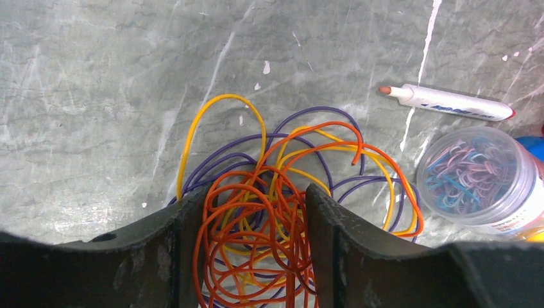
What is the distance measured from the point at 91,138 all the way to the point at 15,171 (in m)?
0.035

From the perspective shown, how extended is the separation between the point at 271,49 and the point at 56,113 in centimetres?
10.6

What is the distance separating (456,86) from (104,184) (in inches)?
8.76

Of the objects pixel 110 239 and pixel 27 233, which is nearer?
pixel 110 239

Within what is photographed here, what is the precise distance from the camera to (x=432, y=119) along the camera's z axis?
18.6cm

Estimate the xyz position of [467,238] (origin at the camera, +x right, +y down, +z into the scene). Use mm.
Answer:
(161, 68, 225)

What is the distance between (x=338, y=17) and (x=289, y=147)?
0.251 feet

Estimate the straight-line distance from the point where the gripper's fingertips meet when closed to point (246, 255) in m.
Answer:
0.046

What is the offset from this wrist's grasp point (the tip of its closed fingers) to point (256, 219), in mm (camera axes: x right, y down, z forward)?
(-2, 18, 8)

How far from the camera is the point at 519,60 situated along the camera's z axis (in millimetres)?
196

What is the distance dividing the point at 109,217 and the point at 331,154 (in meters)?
0.128

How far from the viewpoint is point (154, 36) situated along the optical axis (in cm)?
12.8

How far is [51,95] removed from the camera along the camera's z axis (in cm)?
12.2

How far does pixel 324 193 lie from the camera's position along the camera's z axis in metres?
0.125

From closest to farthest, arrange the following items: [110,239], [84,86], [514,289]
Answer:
[514,289], [110,239], [84,86]

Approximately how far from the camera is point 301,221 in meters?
0.145

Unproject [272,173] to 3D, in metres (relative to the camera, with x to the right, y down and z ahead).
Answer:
(0.001, 0.010, 0.158)

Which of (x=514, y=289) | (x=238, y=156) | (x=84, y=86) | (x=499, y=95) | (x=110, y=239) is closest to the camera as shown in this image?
(x=514, y=289)

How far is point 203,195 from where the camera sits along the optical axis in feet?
0.399

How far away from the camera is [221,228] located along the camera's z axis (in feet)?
0.502

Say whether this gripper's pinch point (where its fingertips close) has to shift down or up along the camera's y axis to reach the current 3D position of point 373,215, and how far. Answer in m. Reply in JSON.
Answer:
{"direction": "down", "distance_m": 0.023}

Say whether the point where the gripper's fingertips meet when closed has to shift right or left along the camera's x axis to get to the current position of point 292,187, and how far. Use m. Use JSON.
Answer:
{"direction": "right", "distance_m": 0.018}

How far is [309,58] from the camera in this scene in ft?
0.497

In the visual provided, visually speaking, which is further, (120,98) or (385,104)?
(385,104)

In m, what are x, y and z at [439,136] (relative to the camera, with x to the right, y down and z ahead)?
(0.118, -0.014, 0.192)

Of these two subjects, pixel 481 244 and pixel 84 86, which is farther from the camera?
pixel 84 86

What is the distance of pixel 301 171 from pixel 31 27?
142 mm
